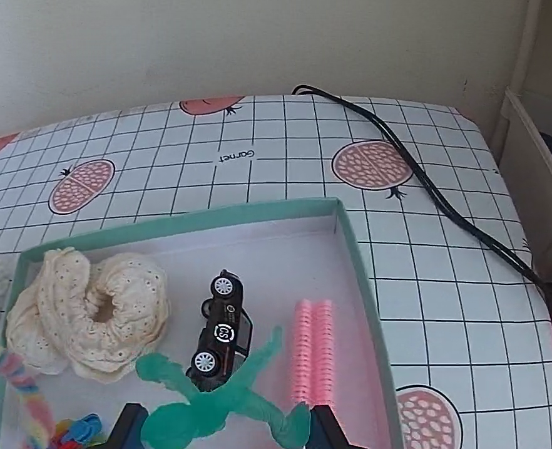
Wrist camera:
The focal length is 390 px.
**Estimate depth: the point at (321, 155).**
I'd say 0.319 metres.

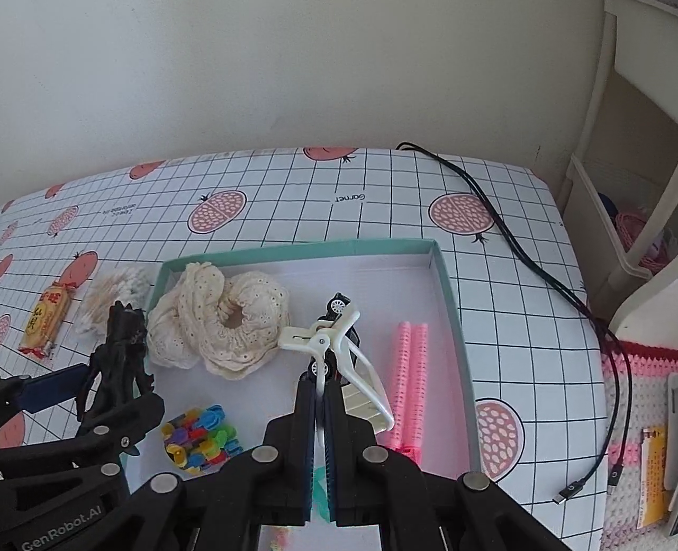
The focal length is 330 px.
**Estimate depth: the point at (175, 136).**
I'd say 0.466 metres.

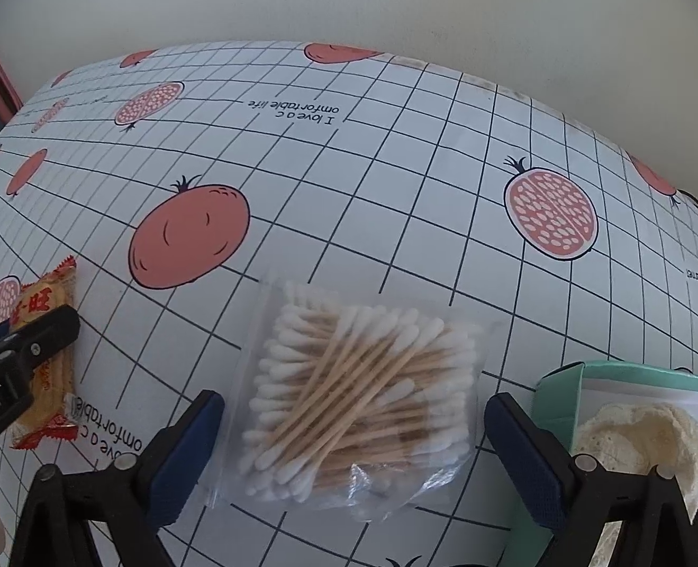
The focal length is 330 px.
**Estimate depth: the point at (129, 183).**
I'd say 0.168 metres.

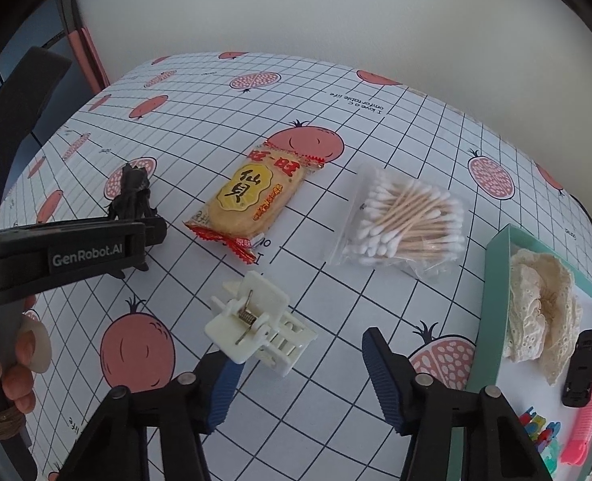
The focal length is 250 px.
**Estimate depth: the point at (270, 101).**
I'd say 0.257 metres.

